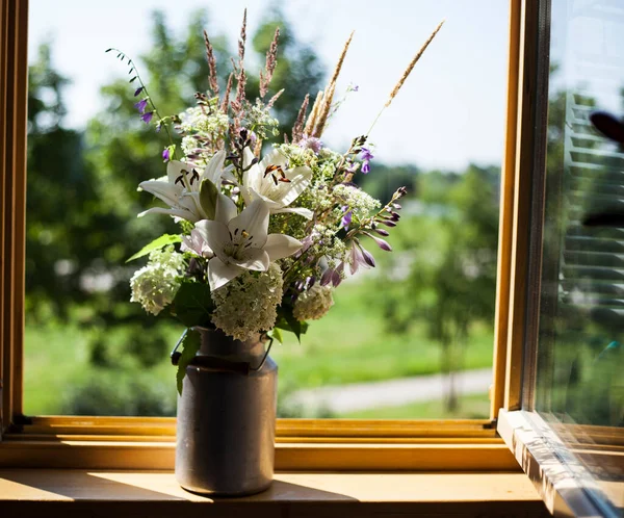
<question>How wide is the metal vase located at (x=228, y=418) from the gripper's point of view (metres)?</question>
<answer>0.143 metres</answer>
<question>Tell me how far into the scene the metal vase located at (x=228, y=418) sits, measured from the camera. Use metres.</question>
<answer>1.622 metres</answer>
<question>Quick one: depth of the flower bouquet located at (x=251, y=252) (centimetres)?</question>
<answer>155.2 centimetres</answer>
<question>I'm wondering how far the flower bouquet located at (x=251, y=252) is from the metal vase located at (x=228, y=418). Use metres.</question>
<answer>0.259 metres</answer>
